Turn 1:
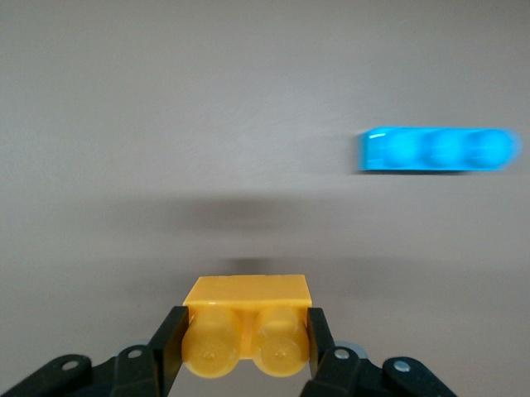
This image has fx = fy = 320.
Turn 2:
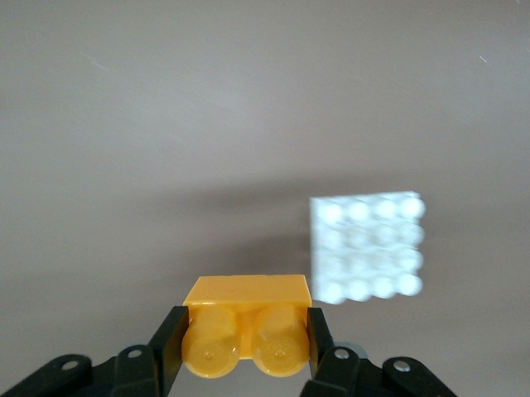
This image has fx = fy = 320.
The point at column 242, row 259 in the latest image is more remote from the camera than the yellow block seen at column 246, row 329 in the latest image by 0.230 metres.
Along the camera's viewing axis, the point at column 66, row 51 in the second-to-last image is 0.249 metres out.
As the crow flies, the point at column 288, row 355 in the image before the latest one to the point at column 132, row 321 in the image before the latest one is 0.189 metres.
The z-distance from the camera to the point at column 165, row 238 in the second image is 0.364 metres.
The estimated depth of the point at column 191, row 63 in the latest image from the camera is 0.330 metres.
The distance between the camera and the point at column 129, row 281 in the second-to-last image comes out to 0.273 metres.
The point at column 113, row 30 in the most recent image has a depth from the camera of 0.316 metres.
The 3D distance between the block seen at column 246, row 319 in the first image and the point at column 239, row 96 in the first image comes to 0.173 metres.
